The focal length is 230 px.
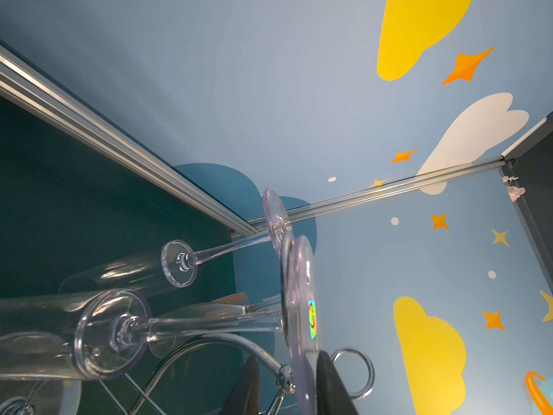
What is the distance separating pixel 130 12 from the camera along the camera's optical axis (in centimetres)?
26.9

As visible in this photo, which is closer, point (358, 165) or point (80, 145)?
point (80, 145)

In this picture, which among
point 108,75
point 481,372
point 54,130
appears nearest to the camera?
point 108,75

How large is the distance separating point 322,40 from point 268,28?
0.073m

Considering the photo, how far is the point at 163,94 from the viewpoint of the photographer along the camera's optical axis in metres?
0.360

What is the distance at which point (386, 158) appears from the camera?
0.632 m

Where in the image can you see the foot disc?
(300, 287)

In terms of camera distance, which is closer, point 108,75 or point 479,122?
point 108,75

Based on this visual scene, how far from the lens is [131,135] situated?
424 millimetres

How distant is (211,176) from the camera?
1.908 feet

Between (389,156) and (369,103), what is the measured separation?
0.768ft

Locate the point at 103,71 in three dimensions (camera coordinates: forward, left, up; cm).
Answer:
(31.9, 21.5, 15.7)

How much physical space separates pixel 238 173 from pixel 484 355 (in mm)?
841

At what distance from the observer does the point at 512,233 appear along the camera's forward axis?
0.674 meters

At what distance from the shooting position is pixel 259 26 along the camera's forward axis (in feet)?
0.970

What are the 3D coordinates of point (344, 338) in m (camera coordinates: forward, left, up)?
(0.717, -0.223, -0.401)

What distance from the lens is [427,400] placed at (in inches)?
23.94

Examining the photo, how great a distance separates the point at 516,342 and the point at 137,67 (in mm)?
1041
